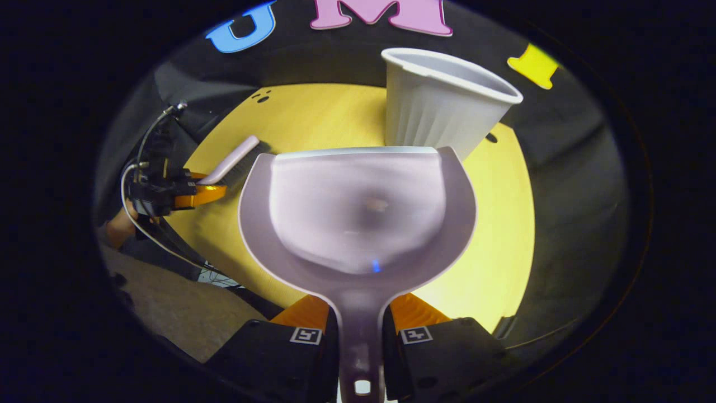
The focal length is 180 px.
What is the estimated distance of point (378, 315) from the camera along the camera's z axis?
93 mm

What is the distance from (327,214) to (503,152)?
53.4 cm

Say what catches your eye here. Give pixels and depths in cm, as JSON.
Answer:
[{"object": "white ribbed garbage bin", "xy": [442, 103], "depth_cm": 15.7}, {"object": "desktop", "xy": [503, 223], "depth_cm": 29.9}, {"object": "broom", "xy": [232, 163], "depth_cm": 28.0}, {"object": "lilac dustpan", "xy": [358, 218], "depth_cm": 17.1}]

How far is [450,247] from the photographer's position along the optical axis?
12.9 cm

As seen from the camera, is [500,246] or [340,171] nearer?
[340,171]

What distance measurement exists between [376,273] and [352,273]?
0.022m

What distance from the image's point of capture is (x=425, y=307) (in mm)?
93

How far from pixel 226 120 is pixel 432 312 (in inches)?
35.67

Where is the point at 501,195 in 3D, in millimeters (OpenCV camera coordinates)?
(338, -28, 325)

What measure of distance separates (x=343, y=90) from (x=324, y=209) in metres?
0.578

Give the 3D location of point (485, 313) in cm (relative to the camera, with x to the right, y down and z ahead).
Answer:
(25.6, 24.5, 22.7)

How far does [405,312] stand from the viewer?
90 mm

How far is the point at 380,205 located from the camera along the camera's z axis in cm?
17.2

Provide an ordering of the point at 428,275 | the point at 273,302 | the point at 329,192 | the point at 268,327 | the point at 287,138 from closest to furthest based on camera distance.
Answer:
the point at 268,327 < the point at 428,275 < the point at 329,192 < the point at 273,302 < the point at 287,138

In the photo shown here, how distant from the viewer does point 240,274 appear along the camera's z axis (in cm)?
28.6

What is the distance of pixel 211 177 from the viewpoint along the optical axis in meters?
0.261

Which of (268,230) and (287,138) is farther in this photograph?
(287,138)

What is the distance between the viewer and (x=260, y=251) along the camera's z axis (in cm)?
12.5
